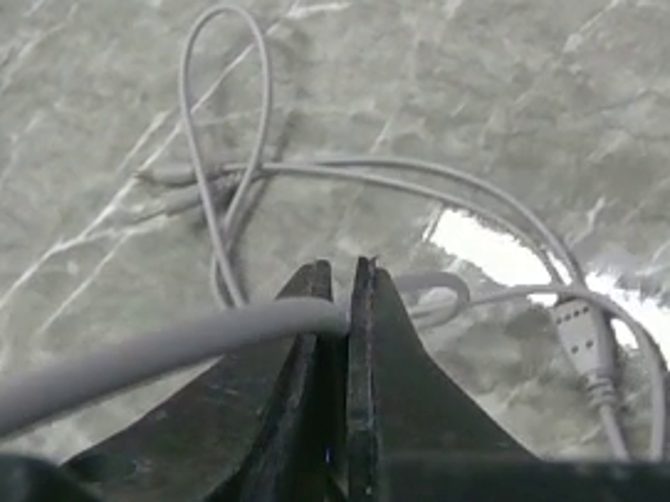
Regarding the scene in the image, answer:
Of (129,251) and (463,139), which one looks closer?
(463,139)

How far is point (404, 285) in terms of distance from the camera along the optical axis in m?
0.334

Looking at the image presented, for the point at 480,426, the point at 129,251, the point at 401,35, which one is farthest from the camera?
the point at 129,251

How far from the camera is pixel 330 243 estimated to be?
357 mm

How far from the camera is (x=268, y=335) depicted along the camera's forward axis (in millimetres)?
114

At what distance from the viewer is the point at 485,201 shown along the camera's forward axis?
328mm

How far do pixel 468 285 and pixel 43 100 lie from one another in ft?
0.839

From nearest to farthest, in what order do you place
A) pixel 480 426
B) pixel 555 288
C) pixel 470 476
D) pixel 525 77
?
pixel 470 476, pixel 480 426, pixel 555 288, pixel 525 77

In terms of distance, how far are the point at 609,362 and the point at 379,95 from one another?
0.447 ft

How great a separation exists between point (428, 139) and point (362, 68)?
4.7 cm

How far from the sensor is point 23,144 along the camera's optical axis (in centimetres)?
47.1

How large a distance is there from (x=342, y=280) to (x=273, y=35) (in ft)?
0.390

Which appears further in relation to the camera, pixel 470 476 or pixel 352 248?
pixel 352 248

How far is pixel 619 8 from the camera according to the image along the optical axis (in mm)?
323

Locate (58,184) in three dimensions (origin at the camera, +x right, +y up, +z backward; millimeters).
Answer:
(-126, 31, -448)

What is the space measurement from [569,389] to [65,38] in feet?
1.030

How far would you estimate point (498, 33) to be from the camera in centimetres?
34.5

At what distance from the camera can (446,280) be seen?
32.7cm

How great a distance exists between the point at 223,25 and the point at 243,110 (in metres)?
0.048

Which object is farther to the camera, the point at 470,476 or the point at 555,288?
the point at 555,288

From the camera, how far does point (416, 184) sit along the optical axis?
34.5 centimetres

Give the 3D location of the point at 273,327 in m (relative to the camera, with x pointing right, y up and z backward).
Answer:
(-0.007, -0.009, -0.116)

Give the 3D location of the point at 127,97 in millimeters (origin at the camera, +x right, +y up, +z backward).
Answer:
(-94, 70, -442)
